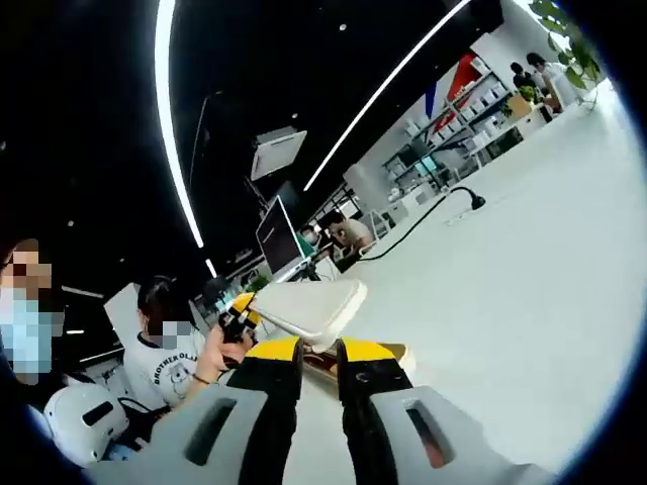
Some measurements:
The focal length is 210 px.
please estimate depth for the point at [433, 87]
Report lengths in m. roughly 3.465 m
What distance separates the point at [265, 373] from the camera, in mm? roughly 70 mm
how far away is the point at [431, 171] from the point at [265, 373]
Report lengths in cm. roughly 399.9 cm
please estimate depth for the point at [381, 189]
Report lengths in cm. roughly 559.4 cm
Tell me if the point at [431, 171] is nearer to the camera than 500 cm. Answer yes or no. yes
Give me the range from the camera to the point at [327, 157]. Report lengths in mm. roughly 4704 mm
